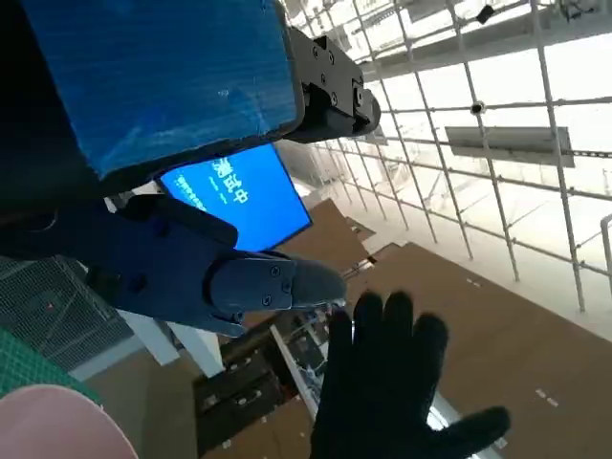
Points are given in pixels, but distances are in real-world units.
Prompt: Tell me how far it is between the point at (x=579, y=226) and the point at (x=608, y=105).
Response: 0.98 m

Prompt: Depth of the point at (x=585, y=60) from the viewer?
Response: 2.13 m

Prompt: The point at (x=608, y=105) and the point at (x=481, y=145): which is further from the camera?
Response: the point at (x=481, y=145)

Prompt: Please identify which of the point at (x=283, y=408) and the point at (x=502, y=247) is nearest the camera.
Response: the point at (x=283, y=408)

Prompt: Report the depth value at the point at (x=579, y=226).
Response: 2.79 m

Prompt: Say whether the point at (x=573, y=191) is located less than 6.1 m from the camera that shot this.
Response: yes

